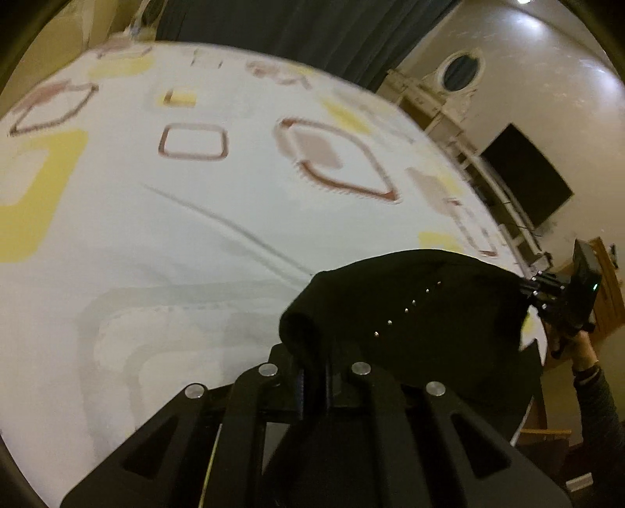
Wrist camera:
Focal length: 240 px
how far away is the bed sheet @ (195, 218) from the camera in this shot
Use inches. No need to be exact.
~9 in
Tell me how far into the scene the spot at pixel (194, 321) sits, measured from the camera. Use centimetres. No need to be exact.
~18 cm
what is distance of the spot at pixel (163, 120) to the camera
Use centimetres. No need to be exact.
~28 cm
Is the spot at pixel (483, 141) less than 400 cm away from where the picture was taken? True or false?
true
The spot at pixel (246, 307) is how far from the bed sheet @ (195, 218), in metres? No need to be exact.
~0.11 m
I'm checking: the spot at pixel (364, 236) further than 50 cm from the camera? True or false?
false
